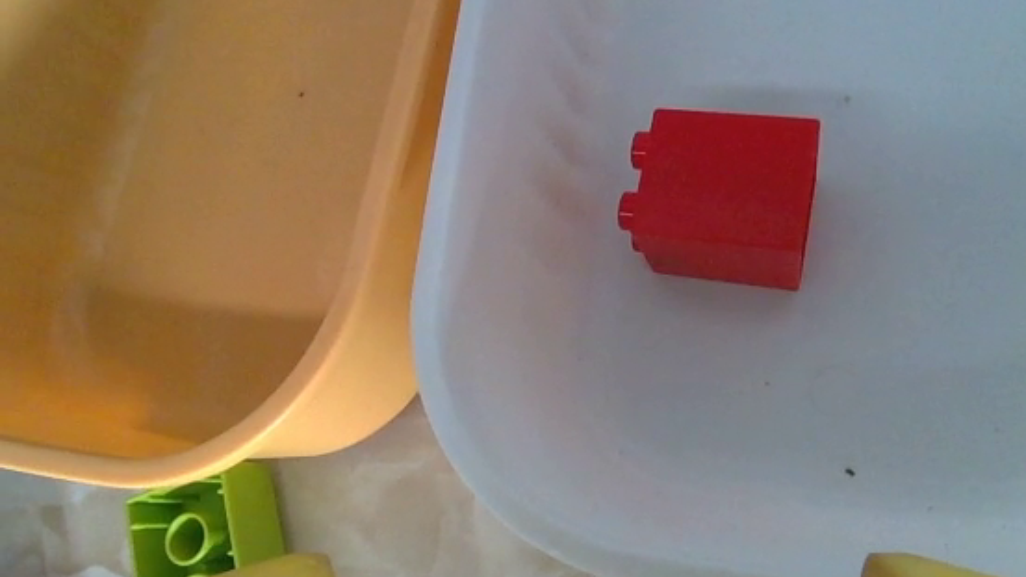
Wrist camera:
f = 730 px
Would the red lego @ (718, 210) sit on the right once the photo is rotated through 180 degrees?
Answer: no
Suppose a half-photo thumbnail must include the part of the white container @ (961, 396). Which half, right or left, should it show?
Answer: right
